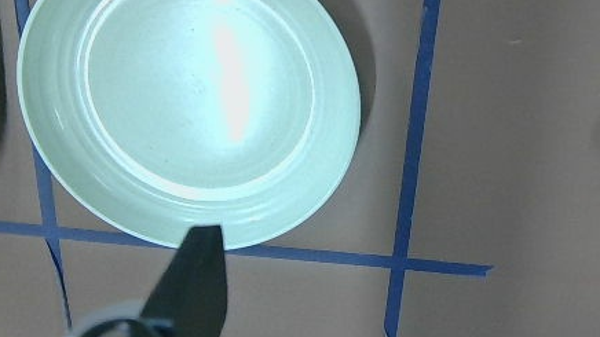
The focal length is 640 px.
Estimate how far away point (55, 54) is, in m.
0.37
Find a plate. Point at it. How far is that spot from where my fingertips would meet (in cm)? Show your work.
Where the fingertips would meet: at (415, 239), depth ≈ 15.9 cm
Plate: at (186, 79), depth ≈ 38.3 cm
Forward = object depth - fingertip depth = 38.3 - 15.9 = 22.4 cm
Right of the fingertips ≈ -12.0 cm
Down from the fingertips ≈ -4.1 cm
Distance = sqrt(forward^2 + right^2 + down^2) = sqrt(22.4^2 + (-12.0)^2 + (-4.1)^2) = 25.7 cm
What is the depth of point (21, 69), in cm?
36.1
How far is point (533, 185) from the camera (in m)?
0.41
